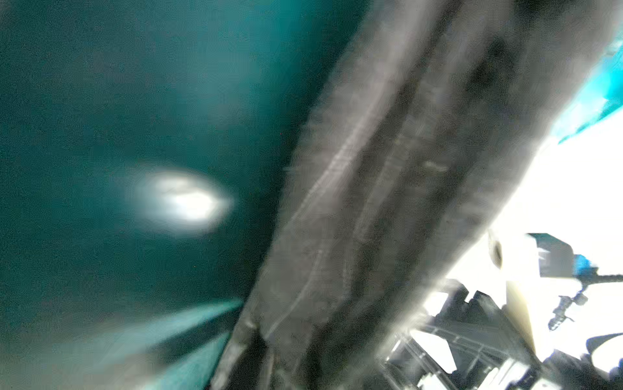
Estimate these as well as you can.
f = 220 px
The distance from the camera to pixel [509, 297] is 19 cm.
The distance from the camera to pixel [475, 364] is 18 cm.
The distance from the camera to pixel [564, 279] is 16 cm.
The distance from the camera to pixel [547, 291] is 17 cm.
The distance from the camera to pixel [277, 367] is 7 cm.
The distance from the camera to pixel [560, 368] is 18 cm.
